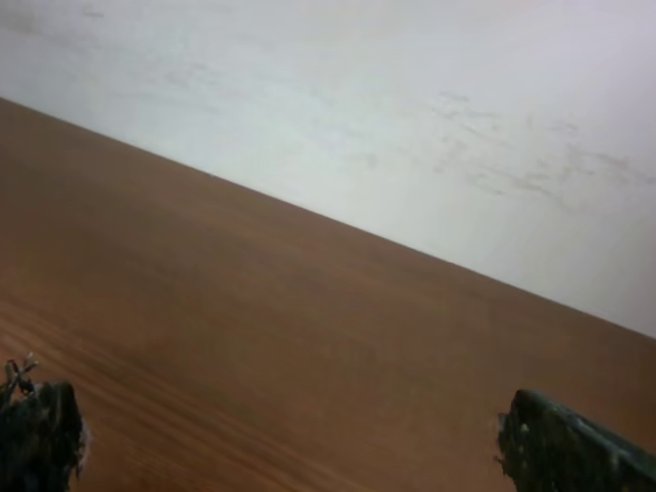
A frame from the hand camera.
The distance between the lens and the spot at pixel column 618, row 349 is 0.553 metres.
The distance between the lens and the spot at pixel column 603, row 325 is 0.598 metres.
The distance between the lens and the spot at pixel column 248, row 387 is 0.329 metres.
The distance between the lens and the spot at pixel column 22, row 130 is 0.612 metres.
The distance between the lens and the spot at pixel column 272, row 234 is 0.554 metres.
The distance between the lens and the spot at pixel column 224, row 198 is 0.608 metres.
